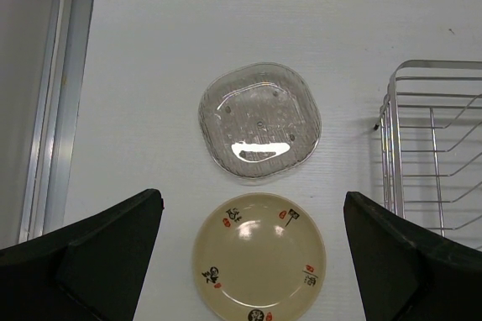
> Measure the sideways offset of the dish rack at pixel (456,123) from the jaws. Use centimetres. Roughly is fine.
Right 26 cm.
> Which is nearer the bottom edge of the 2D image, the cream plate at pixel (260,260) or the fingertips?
The cream plate at pixel (260,260).
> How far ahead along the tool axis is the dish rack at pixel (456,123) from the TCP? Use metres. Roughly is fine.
Around 0.23 m.
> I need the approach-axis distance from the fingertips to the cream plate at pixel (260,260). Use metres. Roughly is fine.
Around 0.07 m.
